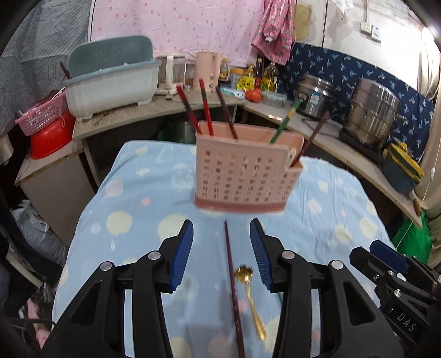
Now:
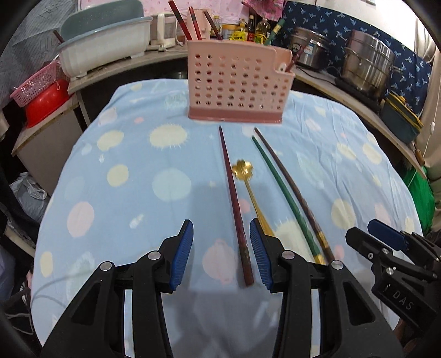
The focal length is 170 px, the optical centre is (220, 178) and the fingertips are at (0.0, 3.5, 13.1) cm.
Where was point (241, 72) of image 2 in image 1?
[250, 170]
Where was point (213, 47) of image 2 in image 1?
[224, 146]
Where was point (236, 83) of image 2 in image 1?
[244, 180]
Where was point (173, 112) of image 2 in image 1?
[180, 195]
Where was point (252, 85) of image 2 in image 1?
[259, 182]
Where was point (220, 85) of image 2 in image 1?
[228, 182]
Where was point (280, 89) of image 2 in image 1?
[287, 183]
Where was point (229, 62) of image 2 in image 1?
[239, 161]
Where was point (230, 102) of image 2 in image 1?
[236, 197]
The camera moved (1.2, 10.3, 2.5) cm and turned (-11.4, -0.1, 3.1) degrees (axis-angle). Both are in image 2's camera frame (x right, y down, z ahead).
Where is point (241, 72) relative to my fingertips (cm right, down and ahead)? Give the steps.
Match in image 1: (250, 170)
Lens distortion: too large to triangulate
Depth ≈ 22.8 cm
Right of the camera ≈ 3.3 cm
Down from the camera ≈ -16.8 cm
Offset = (right, down, depth) - fingertips = (3.3, -16.8, 22.8) - (0.0, 3.5, 13.1) = (3.3, -20.3, 9.7) cm
Between the fingers? no
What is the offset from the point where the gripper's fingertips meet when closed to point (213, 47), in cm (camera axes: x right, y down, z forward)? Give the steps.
Match in image 1: (224, 146)
Lens distortion: too large to triangulate
Depth ≈ 19.5 cm
Right of the camera ≈ -1.1 cm
Down from the camera ≈ -19.4 cm
Offset = (right, down, depth) - fingertips = (-1.1, -19.4, 19.5) - (0.0, 3.5, 13.1) = (-1.1, -22.9, 6.4) cm
Between the fingers? no
